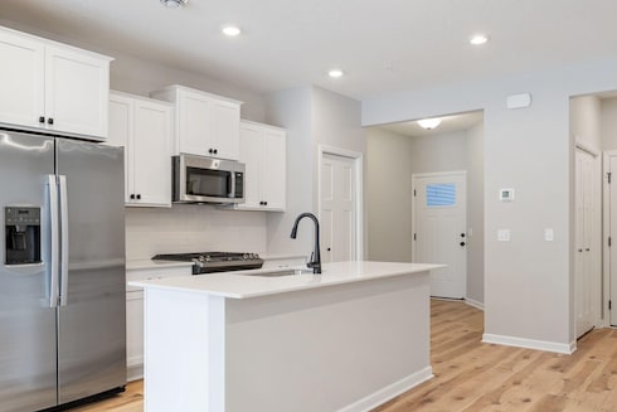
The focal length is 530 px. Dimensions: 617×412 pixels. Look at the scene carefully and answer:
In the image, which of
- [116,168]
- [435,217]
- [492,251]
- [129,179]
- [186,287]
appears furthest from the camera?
[435,217]

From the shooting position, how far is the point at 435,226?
8.27 m

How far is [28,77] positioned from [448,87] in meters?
3.87

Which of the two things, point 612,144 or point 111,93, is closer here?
point 111,93

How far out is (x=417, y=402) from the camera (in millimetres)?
3409

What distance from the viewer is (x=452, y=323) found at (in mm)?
6190

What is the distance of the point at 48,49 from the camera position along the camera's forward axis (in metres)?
3.43

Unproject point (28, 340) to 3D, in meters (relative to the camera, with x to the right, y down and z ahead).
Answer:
(-1.62, 0.78, 3.07)

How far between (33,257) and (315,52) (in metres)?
2.66

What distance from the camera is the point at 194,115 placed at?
465 cm

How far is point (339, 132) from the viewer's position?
19.1 ft

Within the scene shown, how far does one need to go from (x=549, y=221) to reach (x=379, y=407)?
2.61 metres

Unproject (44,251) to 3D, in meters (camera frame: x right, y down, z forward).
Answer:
(-1.56, 0.27, 3.15)

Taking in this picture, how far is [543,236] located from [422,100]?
1.89 meters

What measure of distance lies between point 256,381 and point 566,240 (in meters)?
3.44

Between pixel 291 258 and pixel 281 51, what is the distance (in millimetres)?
1981

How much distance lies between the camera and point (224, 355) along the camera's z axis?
2.39 metres

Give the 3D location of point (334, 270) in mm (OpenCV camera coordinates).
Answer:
(173, 428, 3499)

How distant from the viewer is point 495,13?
3628 mm

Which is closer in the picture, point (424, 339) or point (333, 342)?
point (333, 342)

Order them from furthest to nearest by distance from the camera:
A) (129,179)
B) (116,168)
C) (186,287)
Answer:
(129,179), (116,168), (186,287)

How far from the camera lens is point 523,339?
496 centimetres

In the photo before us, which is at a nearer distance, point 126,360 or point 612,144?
point 126,360
